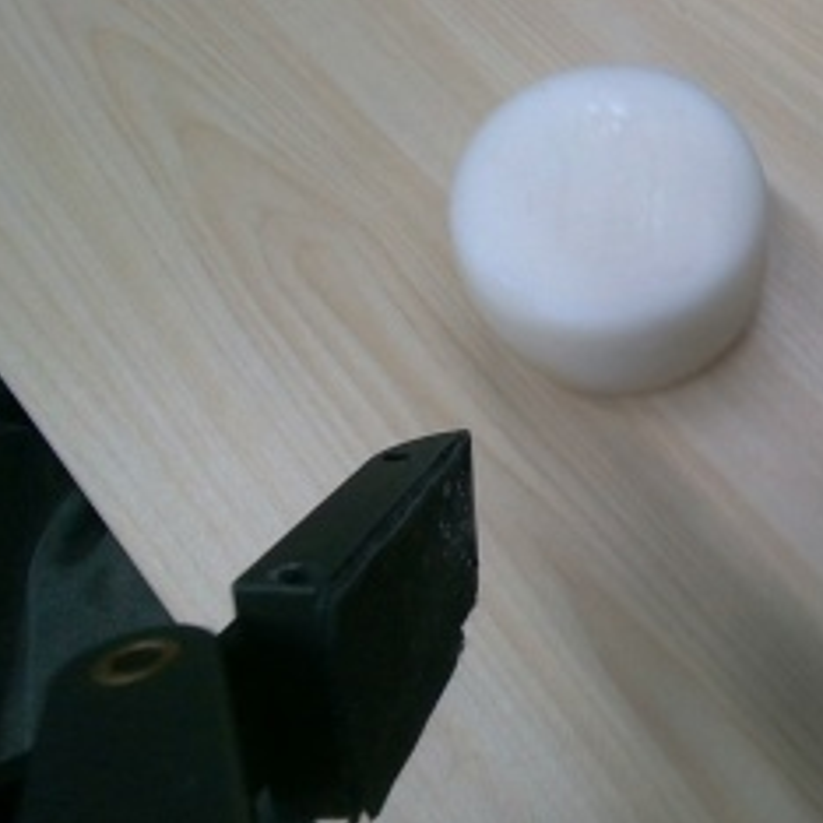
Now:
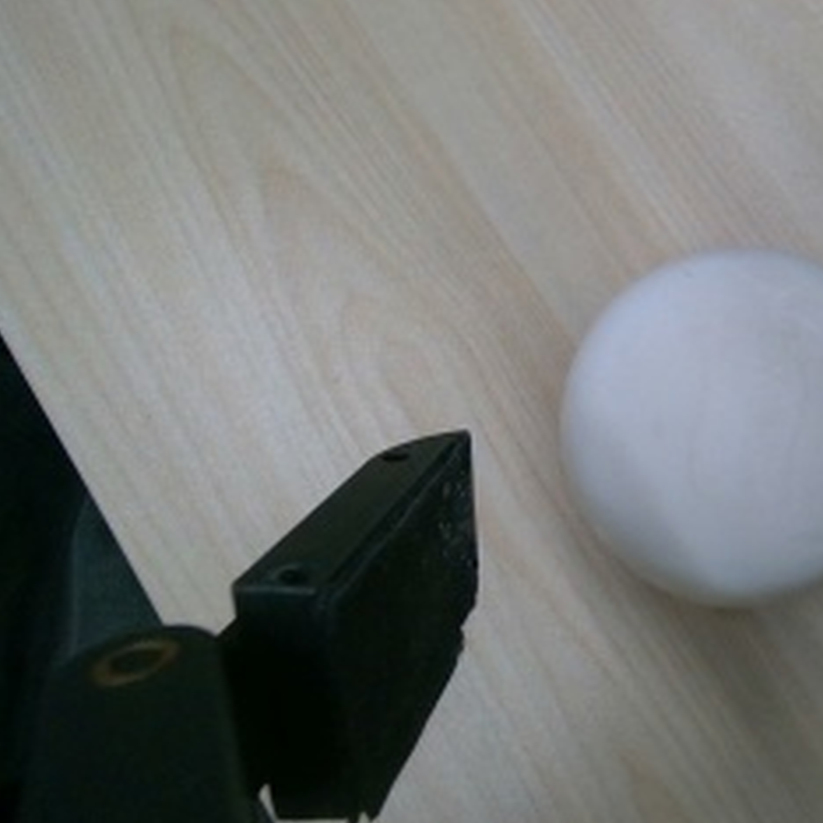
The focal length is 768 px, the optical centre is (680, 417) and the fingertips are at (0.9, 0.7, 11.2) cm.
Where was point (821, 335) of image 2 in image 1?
[664, 130]
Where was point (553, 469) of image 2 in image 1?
[466, 328]
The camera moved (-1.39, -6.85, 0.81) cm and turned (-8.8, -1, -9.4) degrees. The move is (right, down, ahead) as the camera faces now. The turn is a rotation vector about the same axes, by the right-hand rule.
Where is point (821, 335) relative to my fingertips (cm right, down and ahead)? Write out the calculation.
Match in image 1: (664, 130)
Lens distortion: small
With the camera's turn undone = (664, 130) rotated by (8.8, 1, 9.4) degrees = (737, -11)
Disparity in y = -11 − 335 = -346 px
Pixels from centre = -11 − 417 = -428 px
Depth = (focal length × move down − pixels from centre × move ahead) / disparity = (768 × (-6.85) − (-428) × 0.81) / (-346) = (-5260.8 − (-346.68)) / (-346) = -4914.12 / (-346) = 14.2 cm
Right of the camera = (x − centre x) × depth / focal length = (821 − 680) × 14.2 / 768 = 2.6 cm
Down from the camera = (y − centre y) × depth / focal length = (335 − 417) × 14.2 / 768 = -1.5 cm
Offset = (right, down, depth) − fingertips = (2.6, -1.5, 14.2) − (0.9, 0.7, 11.2) = (1.7, -2.2, 3.0) cm
Is that point where the fingertips would close? no
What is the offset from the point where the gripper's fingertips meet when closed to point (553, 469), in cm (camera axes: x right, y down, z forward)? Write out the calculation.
Match in image 1: (466, 328)
Lens distortion: small
With the camera's turn undone = (466, 328) rotated by (8.8, 1, 9.4) degrees = (501, 172)
Disparity in y = 172 − 469 = -297 px
Pixels from centre = 172 − 417 = -245 px
Depth = (focal length × move down − pixels from centre × move ahead) / disparity = (768 × (-6.85) − (-245) × 0.81) / (-297) = (-5260.8 − (-198.45)) / (-297) = -5062.35 / (-297) = 17.0 cm
Right of the camera = (x − centre x) × depth / focal length = (553 − 680) × 17.0 / 768 = -2.8 cm
Down from the camera = (y − centre y) × depth / focal length = (469 − 417) × 17.0 / 768 = 1.2 cm
Offset = (right, down, depth) − fingertips = (-2.8, 1.2, 17.0) − (0.9, 0.7, 11.2) = (-3.7, 0.5, 5.8) cm
Is that point where the fingertips would close? no
